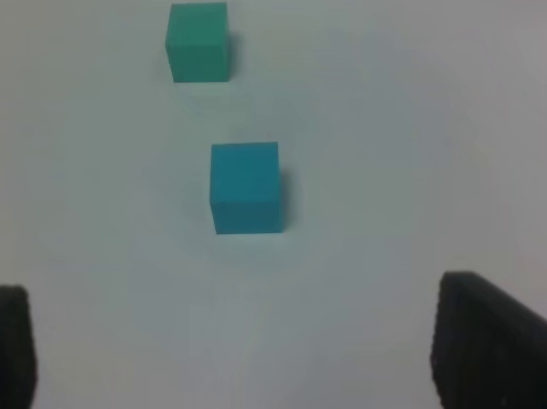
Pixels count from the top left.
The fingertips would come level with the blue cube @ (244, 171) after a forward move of 0.226 meters.
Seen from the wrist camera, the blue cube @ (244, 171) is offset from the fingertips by 0.020 meters to the right.
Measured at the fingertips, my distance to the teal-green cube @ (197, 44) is 0.320 meters.
